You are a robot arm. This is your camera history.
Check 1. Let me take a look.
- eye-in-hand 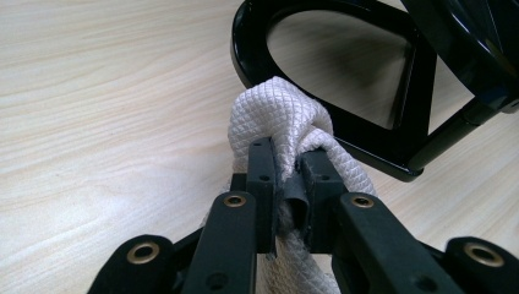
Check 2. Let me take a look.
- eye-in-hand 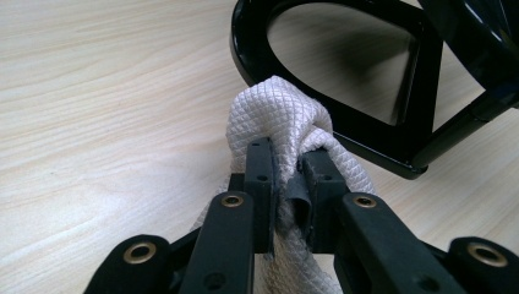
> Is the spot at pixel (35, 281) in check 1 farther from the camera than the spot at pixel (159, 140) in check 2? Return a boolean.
False
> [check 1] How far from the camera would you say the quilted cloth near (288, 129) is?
10 centimeters.
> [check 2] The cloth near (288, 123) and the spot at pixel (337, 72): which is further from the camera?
The spot at pixel (337, 72).
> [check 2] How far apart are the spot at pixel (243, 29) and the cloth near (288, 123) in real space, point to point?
20 centimeters.
